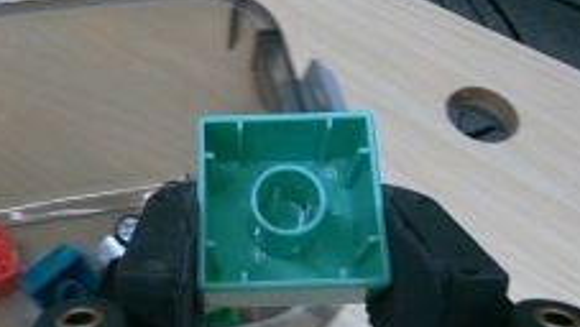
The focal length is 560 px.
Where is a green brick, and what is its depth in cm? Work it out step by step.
Location: (290, 205)
Edge pixels: (289, 116), (294, 302)
Size in the image = sqrt((294 - 289)^2 + (302 - 116)^2) = 186 px
Actual size ≈ 3.3 cm
Depth = focal length * actual size / size in the image = 560 * 3.3 / 186 = 9.9 cm
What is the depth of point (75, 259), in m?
0.275
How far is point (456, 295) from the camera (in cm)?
7.2
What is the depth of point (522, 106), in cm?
38.6
